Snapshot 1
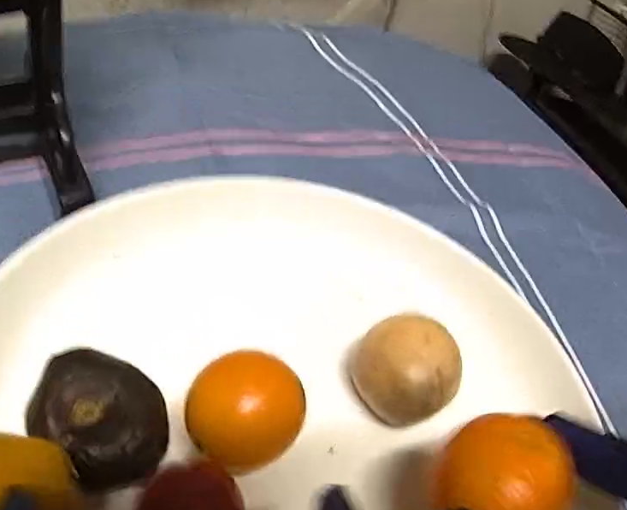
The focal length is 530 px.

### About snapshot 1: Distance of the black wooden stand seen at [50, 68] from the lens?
0.216 m

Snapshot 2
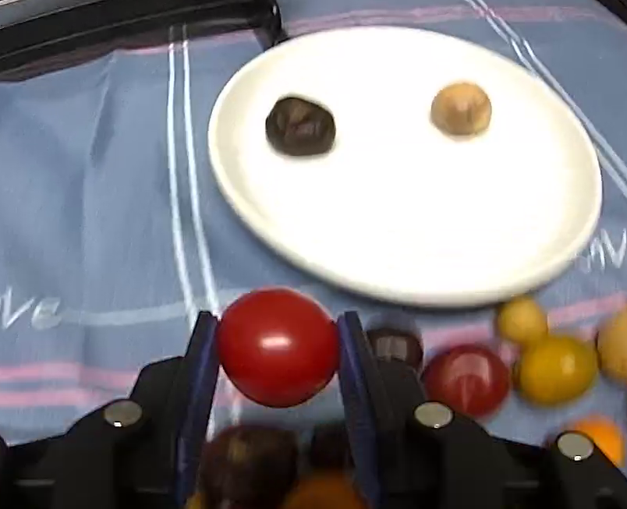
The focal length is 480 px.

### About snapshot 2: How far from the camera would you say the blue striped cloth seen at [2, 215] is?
0.272 m

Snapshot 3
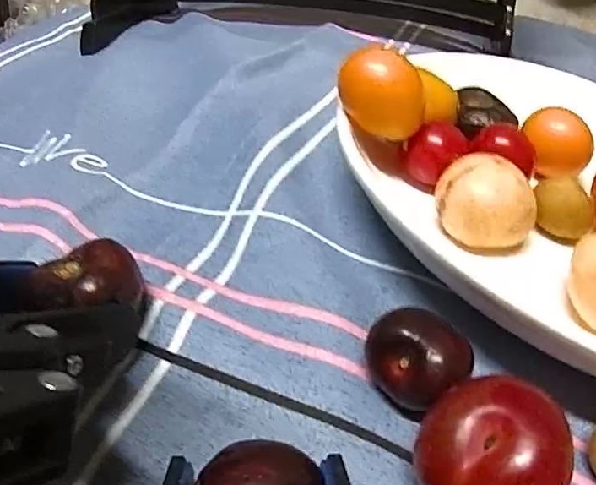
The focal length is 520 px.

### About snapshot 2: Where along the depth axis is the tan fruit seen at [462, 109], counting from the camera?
0.307 m

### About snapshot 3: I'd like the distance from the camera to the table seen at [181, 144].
0.259 m

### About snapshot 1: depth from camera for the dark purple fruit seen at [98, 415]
0.139 m

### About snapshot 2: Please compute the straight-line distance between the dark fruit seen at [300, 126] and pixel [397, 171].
0.069 m

